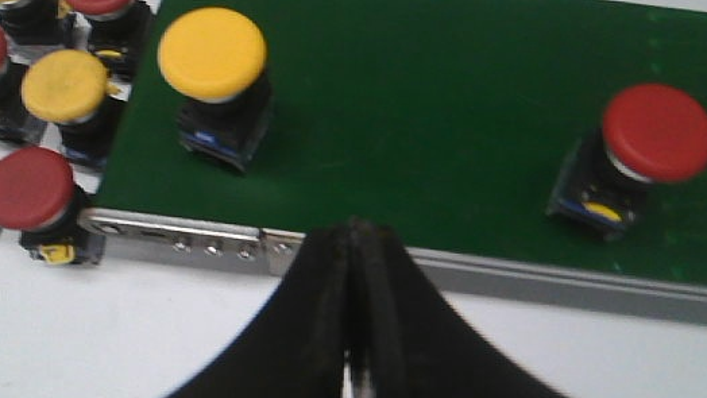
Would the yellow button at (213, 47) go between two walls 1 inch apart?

No.

